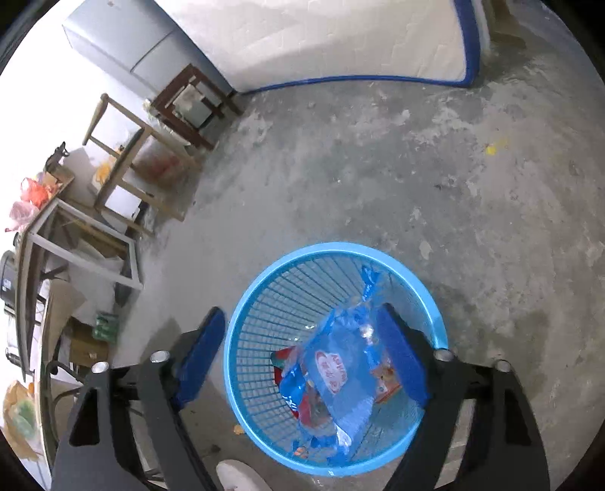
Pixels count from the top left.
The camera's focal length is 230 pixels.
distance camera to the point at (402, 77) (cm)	58
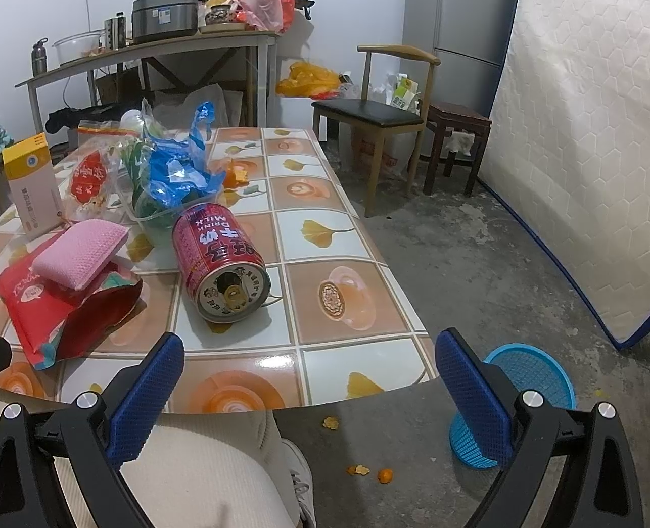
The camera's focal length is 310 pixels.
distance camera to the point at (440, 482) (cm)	52
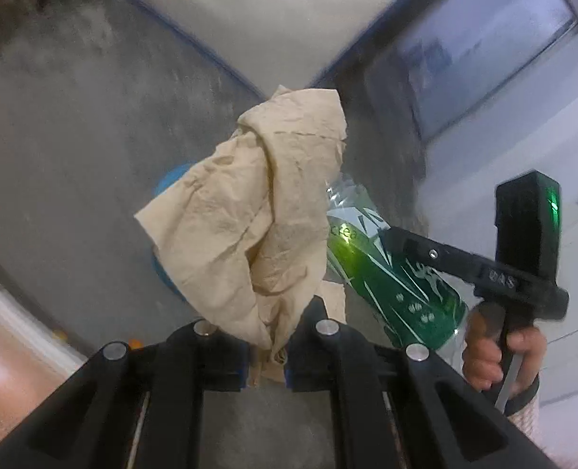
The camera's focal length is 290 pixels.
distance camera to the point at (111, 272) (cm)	57
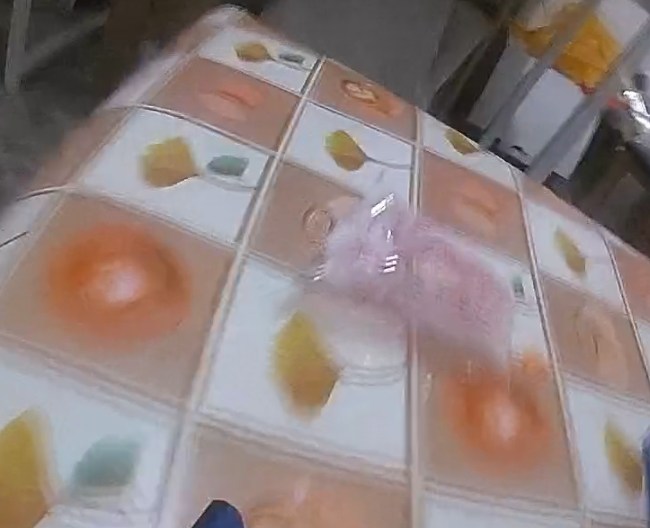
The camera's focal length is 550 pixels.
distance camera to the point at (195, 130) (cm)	33
